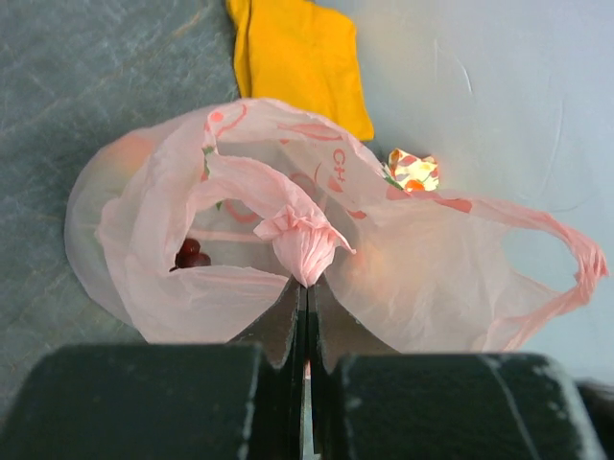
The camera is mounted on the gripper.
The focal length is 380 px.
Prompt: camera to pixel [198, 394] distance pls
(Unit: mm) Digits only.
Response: 31

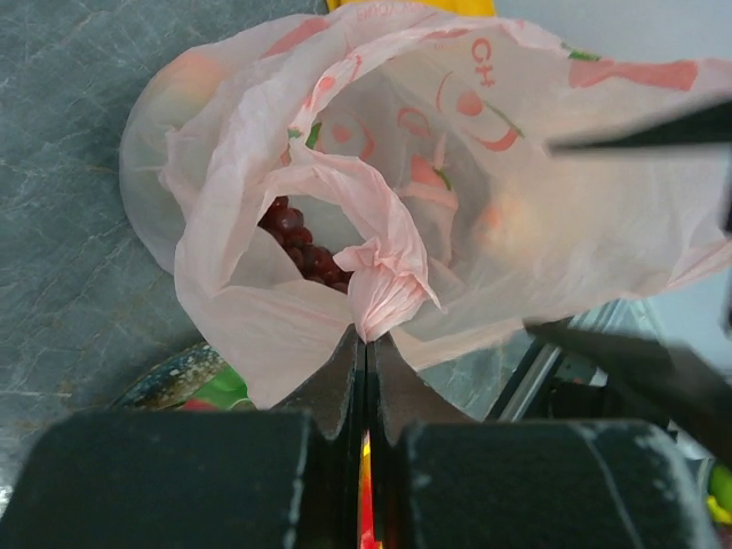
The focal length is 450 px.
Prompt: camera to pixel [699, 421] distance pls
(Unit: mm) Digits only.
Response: 167

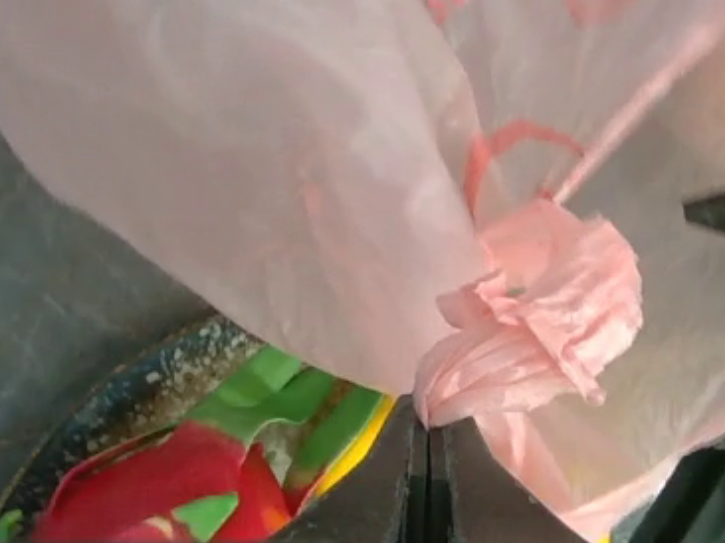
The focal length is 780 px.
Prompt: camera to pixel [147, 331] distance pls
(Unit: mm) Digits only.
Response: 326

